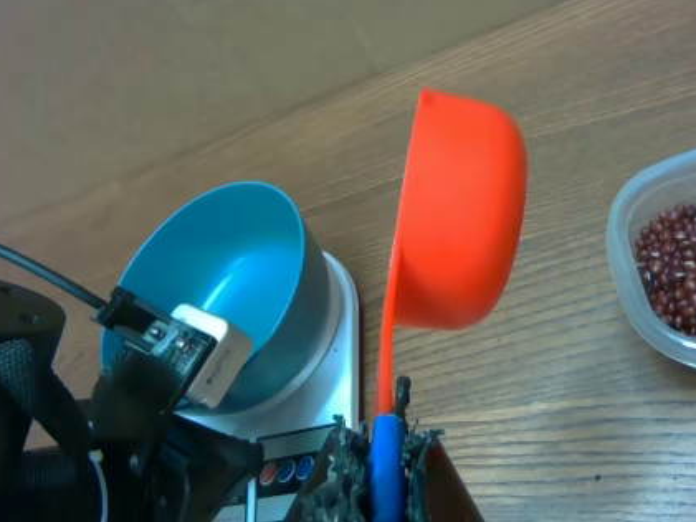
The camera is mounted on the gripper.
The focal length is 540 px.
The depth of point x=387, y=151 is 50 centimetres.
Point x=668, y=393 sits 28 centimetres from the camera.
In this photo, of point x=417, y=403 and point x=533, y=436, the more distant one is point x=417, y=403.
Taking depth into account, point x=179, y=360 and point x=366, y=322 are 17 centimetres apart.
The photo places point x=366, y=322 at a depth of 41 centimetres.
